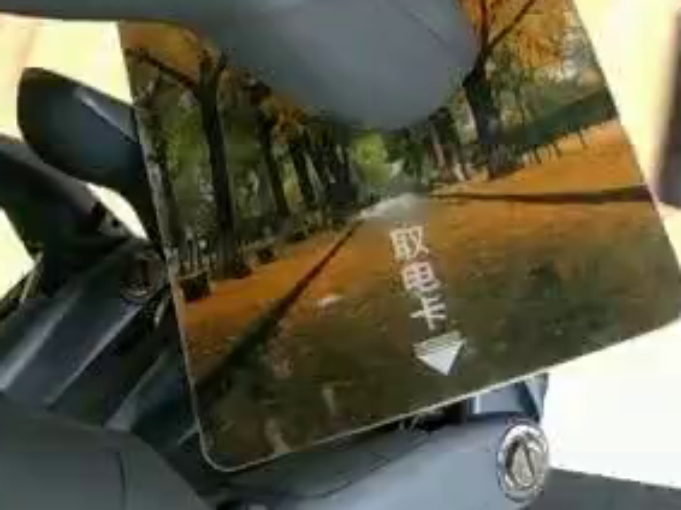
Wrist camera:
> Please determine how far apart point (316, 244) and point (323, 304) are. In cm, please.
0.7 cm
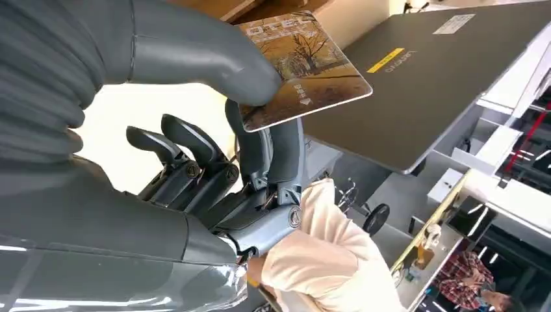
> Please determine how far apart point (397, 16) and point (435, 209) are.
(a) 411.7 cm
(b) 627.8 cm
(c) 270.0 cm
(c) 270.0 cm
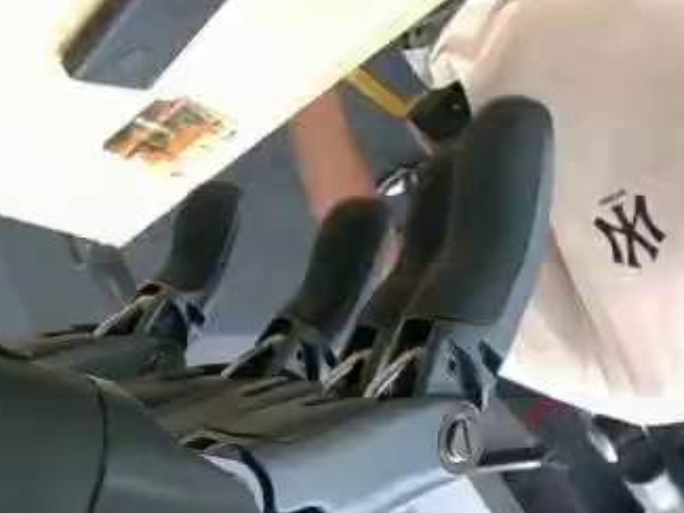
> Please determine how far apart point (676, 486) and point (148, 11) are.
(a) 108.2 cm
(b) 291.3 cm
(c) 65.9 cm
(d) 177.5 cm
(d) 177.5 cm
